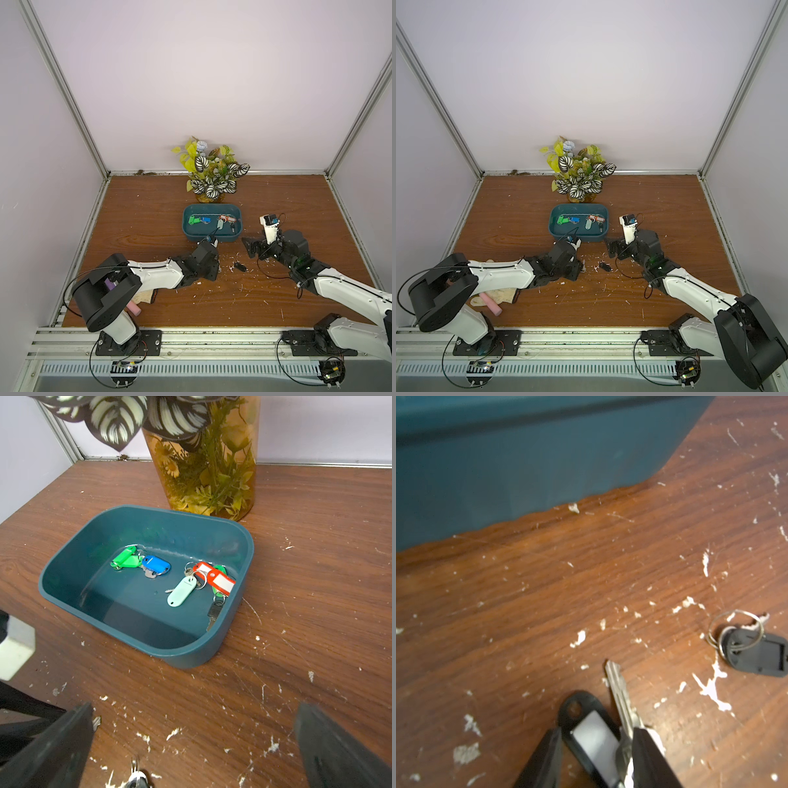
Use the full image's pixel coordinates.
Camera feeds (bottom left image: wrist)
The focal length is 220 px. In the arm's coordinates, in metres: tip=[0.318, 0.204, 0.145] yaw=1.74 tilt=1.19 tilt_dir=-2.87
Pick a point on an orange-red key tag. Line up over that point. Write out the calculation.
Orange-red key tag: at (217, 581)
Where the gripper would land: (219, 757)
Offset right in the image ≈ 0.018 m
Offset up in the image ≈ 0.175 m
Image right, in the arm's axes = (cos(yaw), sin(yaw)) = (cos(1.74), sin(1.74)) = (-0.168, 0.986)
Image up, in the arm's axes = (-sin(yaw), cos(yaw)) = (-0.986, -0.168)
Move = offset right · image right + offset up · image up = 0.018 · (-0.168, 0.986) + 0.175 · (-0.986, -0.168) = (-0.176, -0.012) m
Goal = tip + move = (0.318, 0.204) + (-0.176, -0.012) = (0.142, 0.192) m
Length of the move = √((-0.176)² + (-0.012)²) = 0.176 m
Lined up before the move (within 0.02 m)? 0.176 ≥ 0.02, so no
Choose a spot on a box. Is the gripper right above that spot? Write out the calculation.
Box: at (181, 657)
Where the gripper would land: (219, 757)
Offset right in the image ≈ -0.019 m
Offset up in the image ≈ 0.060 m
Image right, in the arm's axes = (cos(yaw), sin(yaw)) = (cos(1.74), sin(1.74)) = (-0.168, 0.986)
Image up, in the arm's axes = (-sin(yaw), cos(yaw)) = (-0.986, -0.168)
Move = offset right · image right + offset up · image up = -0.019 · (-0.168, 0.986) + 0.060 · (-0.986, -0.168) = (-0.056, -0.029) m
Goal = tip + move = (0.318, 0.204) + (-0.056, -0.029) = (0.262, 0.175) m
Length of the move = √((-0.056)² + (-0.029)²) = 0.063 m
Lined up (within 0.02 m)? 0.063 ≥ 0.02, so no
